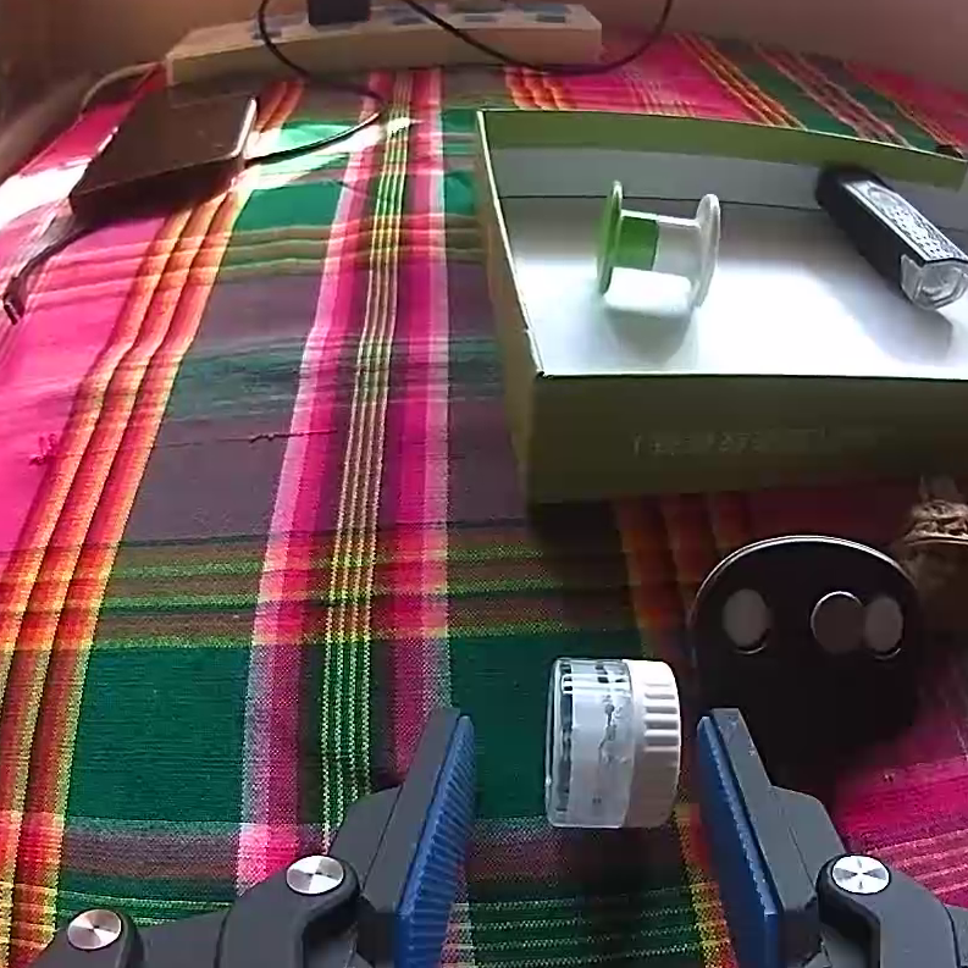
From this photo, how wide is the white jar in cm? -> Roughly 2.0cm
Would you say the white jar or the torch is farther from the camera? -> The torch
Which is nearer in depth, the green spool or the black disc? -> The black disc
